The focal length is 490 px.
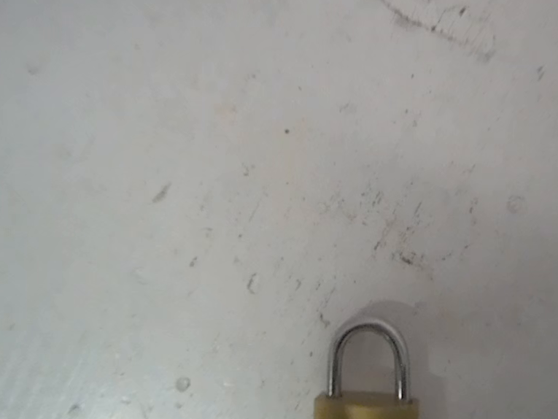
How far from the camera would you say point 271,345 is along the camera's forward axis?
13.0 cm

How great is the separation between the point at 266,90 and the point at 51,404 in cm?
9.8

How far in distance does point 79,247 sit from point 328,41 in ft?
0.285

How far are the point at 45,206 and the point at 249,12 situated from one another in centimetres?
7.7

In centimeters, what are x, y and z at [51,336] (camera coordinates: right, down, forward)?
(-5.9, 3.2, 14.8)

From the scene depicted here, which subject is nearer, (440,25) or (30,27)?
(440,25)

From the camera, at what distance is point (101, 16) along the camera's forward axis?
151mm

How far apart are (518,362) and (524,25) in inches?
3.19

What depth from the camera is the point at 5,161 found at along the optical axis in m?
0.156

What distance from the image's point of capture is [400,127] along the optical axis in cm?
12.4

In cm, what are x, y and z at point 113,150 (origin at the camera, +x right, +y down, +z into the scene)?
(-4.4, -1.5, 14.7)

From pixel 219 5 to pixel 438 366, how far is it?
0.356ft

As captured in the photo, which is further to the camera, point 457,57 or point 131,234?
point 131,234

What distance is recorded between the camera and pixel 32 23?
0.517 ft

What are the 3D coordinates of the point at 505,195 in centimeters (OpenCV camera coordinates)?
(5.8, -0.3, 11.5)

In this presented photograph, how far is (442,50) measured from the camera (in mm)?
123

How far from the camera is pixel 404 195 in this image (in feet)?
0.402

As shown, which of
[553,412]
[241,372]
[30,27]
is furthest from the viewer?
[30,27]

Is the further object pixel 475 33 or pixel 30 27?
pixel 30 27

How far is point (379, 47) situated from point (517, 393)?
0.292ft

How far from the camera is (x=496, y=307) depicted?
0.114m

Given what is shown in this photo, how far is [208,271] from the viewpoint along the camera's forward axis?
13.6 centimetres

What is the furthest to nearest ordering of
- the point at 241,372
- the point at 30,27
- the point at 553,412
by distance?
the point at 30,27, the point at 241,372, the point at 553,412
